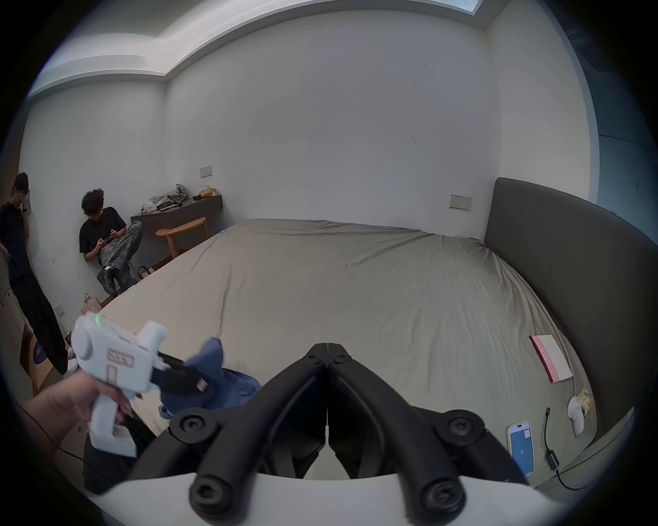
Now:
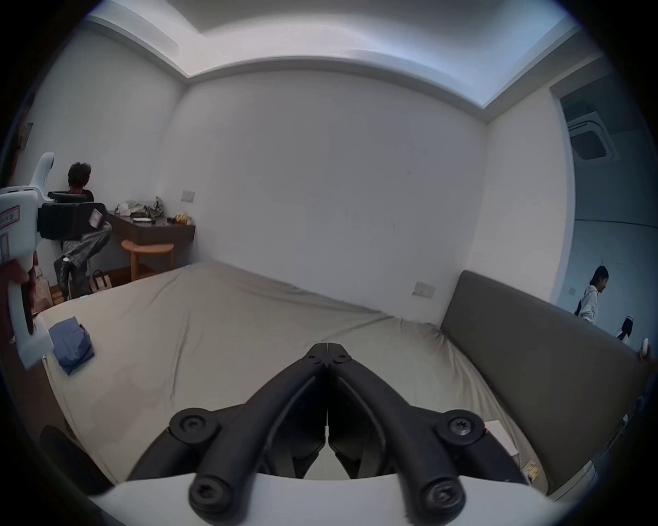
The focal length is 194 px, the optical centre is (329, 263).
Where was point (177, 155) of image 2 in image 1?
[182, 141]
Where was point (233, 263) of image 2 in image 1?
[266, 216]
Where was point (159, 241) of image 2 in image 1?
[190, 218]
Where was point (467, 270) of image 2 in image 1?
[501, 177]
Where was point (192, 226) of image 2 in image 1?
[218, 196]
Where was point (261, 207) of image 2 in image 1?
[277, 155]
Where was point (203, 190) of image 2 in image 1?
[217, 160]
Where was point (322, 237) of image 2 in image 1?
[344, 166]
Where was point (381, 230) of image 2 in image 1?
[402, 147]
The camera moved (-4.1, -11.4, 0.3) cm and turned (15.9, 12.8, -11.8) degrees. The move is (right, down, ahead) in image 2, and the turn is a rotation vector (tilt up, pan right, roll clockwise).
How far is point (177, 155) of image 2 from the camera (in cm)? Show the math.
Match in image 1: (182, 141)
Lens distortion: too large to triangulate
Estimated depth ~ 139.0 cm
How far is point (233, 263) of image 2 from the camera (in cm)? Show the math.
Match in image 1: (266, 216)
Lens distortion: too large to triangulate
Estimated depth ~ 149.4 cm
